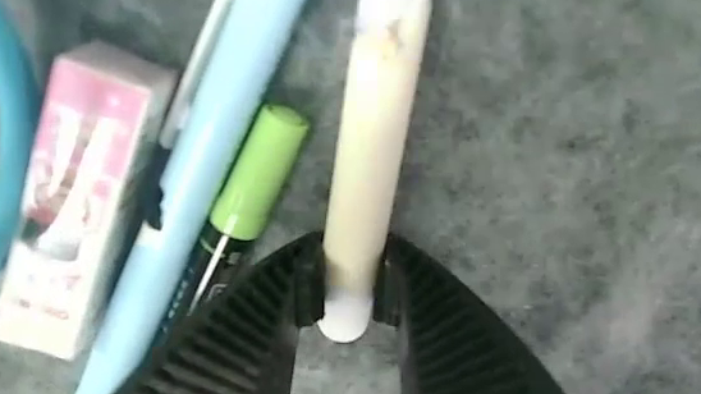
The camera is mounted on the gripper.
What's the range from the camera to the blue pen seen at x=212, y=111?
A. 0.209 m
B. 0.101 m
B. 0.101 m
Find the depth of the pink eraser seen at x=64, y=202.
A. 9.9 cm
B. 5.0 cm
A. 9.9 cm
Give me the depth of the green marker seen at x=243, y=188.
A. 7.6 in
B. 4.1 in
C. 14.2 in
B. 4.1 in
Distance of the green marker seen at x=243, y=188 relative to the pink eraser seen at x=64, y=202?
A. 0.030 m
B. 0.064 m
A. 0.030 m
